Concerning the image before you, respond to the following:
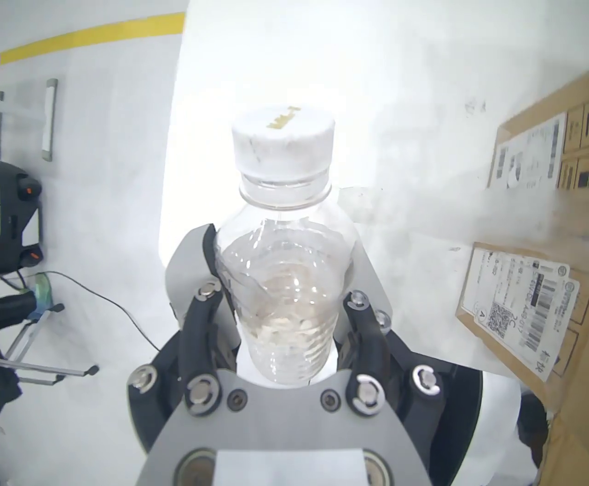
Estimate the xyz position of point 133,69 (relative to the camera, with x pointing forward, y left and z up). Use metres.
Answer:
(1.022, 0.766, 0.877)

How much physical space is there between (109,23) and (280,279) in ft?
5.811

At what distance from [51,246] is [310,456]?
1972mm

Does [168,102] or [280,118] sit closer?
[280,118]

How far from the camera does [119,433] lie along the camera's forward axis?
4.631ft

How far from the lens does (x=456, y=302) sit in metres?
0.272

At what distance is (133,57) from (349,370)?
1.572 metres

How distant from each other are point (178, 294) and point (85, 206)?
62.48 inches

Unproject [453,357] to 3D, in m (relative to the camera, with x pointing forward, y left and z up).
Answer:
(0.282, -0.224, -0.151)

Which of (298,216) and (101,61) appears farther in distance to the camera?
(101,61)

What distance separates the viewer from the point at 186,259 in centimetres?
10.8

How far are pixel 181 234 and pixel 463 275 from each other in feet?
1.344

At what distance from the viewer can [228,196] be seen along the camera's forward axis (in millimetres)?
331

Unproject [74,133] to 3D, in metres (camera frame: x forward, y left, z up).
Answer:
(1.156, 1.205, 0.632)

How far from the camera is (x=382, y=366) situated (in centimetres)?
6.7

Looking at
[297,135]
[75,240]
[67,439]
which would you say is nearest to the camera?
[297,135]

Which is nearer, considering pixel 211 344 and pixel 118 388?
pixel 211 344

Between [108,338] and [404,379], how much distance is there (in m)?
1.762

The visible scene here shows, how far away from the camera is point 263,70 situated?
29.3 centimetres

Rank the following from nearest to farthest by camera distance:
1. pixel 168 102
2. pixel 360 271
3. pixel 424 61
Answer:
pixel 360 271 → pixel 424 61 → pixel 168 102

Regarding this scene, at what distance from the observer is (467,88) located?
0.238 m

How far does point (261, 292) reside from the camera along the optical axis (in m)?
0.089

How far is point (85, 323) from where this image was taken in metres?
1.332
